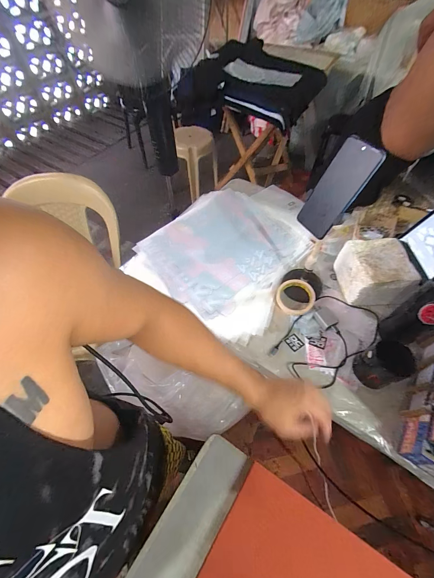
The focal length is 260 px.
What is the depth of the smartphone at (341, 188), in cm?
48.1
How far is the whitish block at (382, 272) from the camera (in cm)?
69.4
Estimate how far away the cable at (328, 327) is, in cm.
64.7
